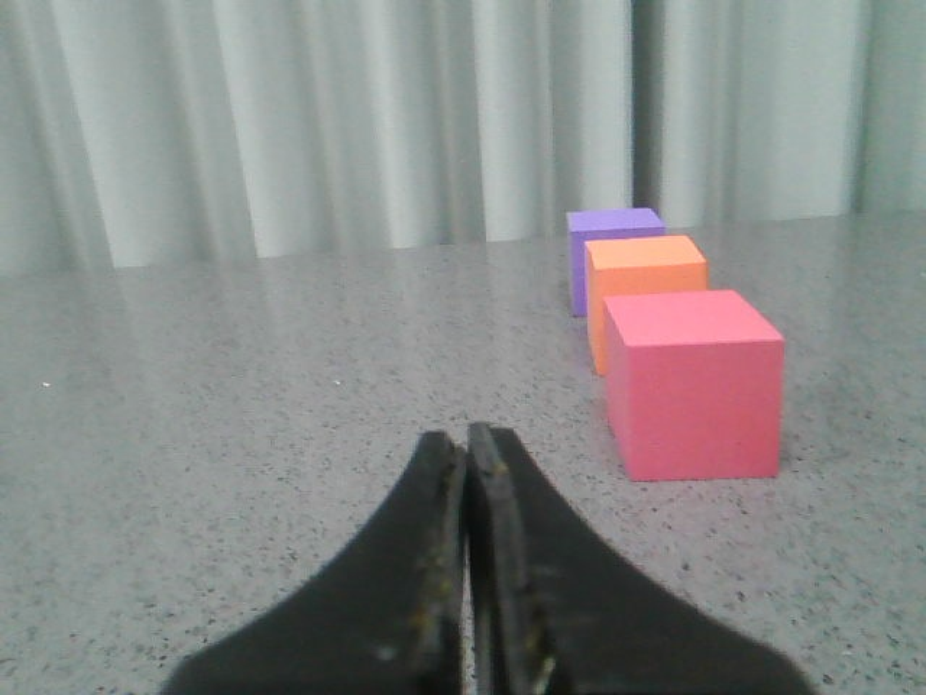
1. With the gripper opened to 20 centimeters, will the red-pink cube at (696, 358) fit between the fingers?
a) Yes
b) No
a) Yes
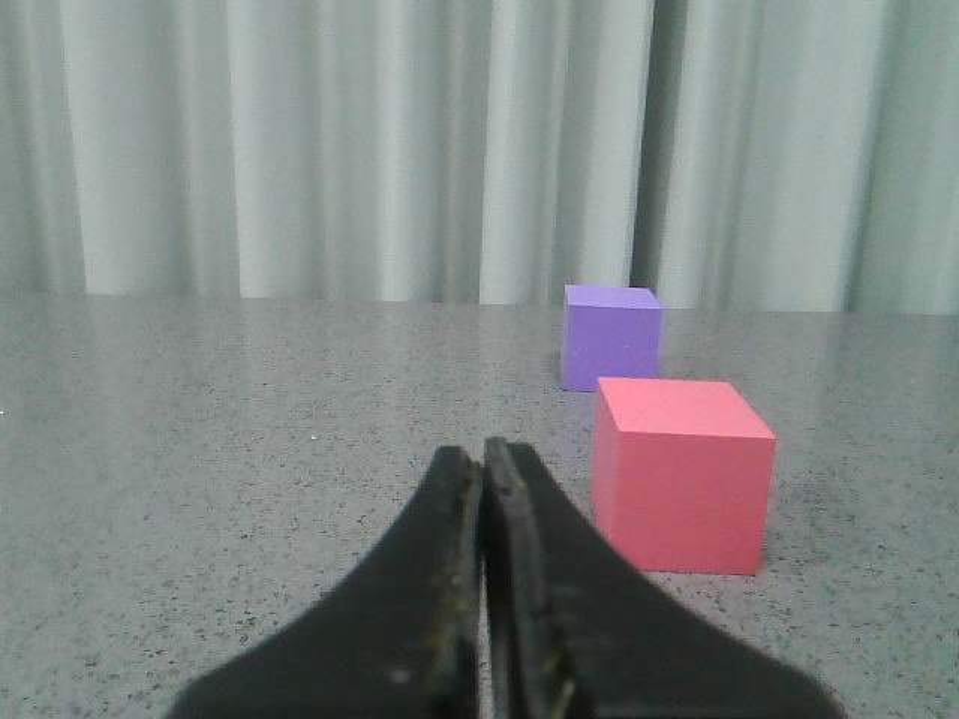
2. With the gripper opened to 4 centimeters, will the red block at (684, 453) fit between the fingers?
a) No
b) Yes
a) No
